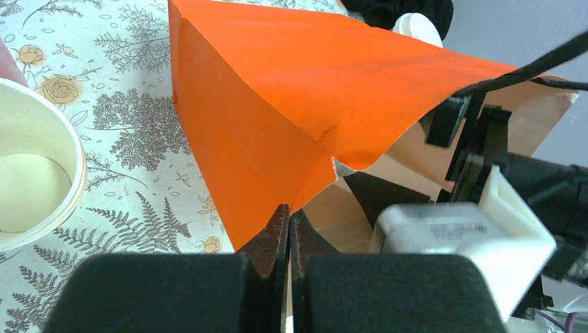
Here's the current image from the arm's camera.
Along the viewing direction, how far away is the point at (132, 221)? -> Somewhere near 29.2 cm.
How far back from the lens is the point at (207, 245)? -> I'd estimate 32.4 cm.
Which is nearer to the camera, would you say: the point at (168, 293) or the point at (465, 139)? -> It's the point at (168, 293).
Where along the depth axis is the point at (129, 98), counting from the camera? -> Close to 31.4 cm.
What is the range offset of the point at (90, 144) behind the point at (258, 245)? -> That's about 19.7 cm.
How far is the point at (168, 293) from the point at (129, 98)? -> Around 33.8 cm, point to point.
Now find how far the point at (207, 245) is from the point at (132, 221). -> Straight line: 7.9 cm.
